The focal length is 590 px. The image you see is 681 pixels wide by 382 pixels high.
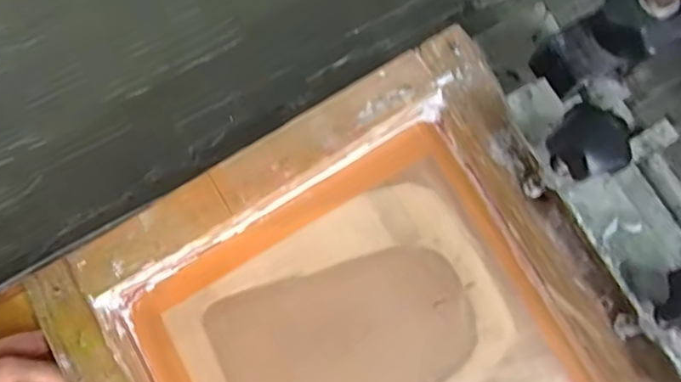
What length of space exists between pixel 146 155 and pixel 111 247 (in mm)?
105

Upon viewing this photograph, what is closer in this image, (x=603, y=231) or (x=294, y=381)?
(x=603, y=231)

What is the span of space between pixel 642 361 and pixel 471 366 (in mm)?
81

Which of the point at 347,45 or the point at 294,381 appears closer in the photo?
the point at 294,381

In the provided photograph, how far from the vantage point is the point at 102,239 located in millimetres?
308

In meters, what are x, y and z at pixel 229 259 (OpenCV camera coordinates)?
(-0.063, 0.039, 0.334)

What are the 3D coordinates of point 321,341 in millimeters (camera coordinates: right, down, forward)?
(-11, 83, 328)

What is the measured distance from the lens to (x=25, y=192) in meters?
0.389

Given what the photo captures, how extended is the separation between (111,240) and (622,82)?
0.273m

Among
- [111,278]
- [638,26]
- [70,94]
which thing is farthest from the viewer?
[70,94]

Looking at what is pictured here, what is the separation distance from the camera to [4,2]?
41.3cm

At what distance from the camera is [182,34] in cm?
41.2

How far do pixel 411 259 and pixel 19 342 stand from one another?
8.60 inches

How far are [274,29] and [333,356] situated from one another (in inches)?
8.98

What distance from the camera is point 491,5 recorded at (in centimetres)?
42.9

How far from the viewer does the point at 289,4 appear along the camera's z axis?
420 millimetres

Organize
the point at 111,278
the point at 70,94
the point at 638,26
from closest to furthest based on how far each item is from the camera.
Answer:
the point at 638,26 < the point at 111,278 < the point at 70,94

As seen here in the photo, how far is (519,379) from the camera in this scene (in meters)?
0.320

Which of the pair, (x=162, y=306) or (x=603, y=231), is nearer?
(x=603, y=231)

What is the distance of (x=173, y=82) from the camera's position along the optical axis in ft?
1.341

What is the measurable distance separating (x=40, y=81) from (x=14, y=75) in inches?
0.78

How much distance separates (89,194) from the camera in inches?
15.36

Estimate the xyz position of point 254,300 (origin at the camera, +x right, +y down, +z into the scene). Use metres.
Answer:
(-0.048, 0.062, 0.331)
